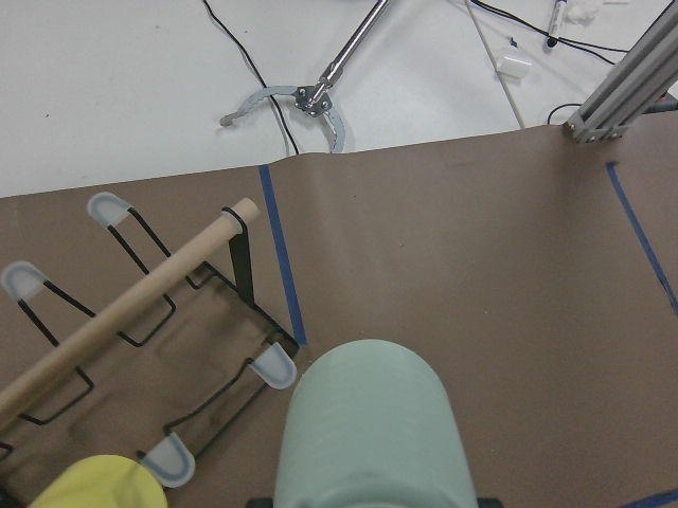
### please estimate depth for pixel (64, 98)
Approx. 62 centimeters.

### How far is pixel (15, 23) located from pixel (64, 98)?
Approx. 15 centimeters.

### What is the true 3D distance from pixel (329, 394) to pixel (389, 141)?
Approx. 57 centimeters.

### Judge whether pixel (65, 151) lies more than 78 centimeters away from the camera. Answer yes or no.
No.

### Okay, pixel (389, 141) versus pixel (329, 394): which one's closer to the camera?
Pixel (329, 394).

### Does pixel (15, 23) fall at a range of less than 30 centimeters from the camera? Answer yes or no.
No.

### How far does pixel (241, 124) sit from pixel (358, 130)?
Approx. 16 centimeters.

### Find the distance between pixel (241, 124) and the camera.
Approx. 65 centimeters.

